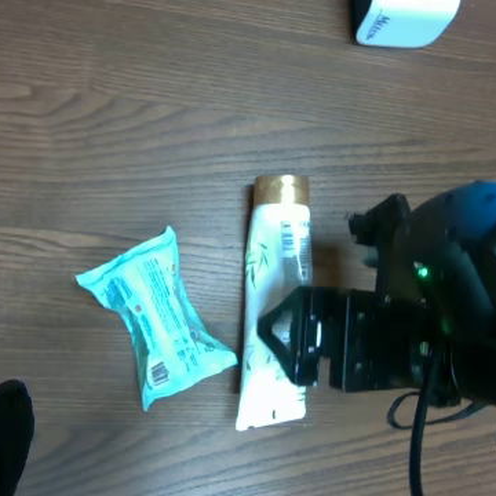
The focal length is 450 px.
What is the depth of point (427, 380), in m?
0.253
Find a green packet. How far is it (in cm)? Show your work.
Location: (137, 284)
Opposite edges: (124, 253), (192, 384)
Size in pixels = √((192 − 124)² + (384 − 253)²) = 148 px
Real size ≈ 11.9 cm
Depth = focal length × real size ÷ size in pixels = 450 × 11.9 ÷ 148 = 36.2 cm
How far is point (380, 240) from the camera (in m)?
0.314
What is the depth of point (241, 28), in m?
0.425
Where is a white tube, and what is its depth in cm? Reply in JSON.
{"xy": [277, 250], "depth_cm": 36.7}
